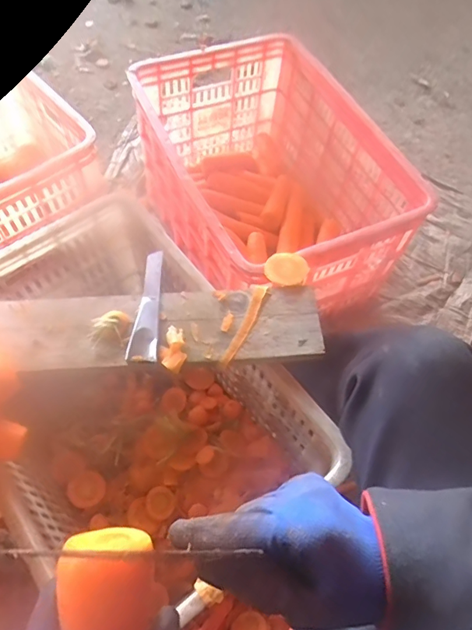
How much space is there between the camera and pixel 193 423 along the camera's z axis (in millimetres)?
794

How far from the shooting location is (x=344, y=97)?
0.83 metres

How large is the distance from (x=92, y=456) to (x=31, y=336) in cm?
30.6

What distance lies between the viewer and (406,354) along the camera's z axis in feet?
1.45

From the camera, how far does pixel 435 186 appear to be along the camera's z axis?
1.13 m

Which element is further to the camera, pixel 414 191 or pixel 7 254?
pixel 414 191

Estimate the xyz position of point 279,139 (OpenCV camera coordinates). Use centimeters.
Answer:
(10.0, -39.9, 105.9)

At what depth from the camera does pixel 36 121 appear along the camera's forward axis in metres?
0.95

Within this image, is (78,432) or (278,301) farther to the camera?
(78,432)

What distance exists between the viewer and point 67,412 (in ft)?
2.68

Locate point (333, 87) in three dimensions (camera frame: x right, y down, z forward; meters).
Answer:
(0.176, -0.411, 0.841)

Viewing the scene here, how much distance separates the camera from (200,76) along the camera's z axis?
0.90 m

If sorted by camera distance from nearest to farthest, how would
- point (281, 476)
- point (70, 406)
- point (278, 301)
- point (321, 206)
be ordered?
point (278, 301) < point (281, 476) < point (70, 406) < point (321, 206)

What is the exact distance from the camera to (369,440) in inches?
17.64

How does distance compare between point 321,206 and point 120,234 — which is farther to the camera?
point 321,206

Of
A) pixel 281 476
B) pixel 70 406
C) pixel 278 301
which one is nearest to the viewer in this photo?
pixel 278 301

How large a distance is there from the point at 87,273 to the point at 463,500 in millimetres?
654

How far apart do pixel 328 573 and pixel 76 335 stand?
1.357ft

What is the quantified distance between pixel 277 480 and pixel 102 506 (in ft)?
0.95

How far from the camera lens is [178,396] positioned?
821 millimetres

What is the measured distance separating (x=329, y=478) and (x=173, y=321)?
0.26m

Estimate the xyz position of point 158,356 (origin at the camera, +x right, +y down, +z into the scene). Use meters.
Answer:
(-0.094, 0.050, 0.560)

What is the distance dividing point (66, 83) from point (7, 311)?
0.94 meters
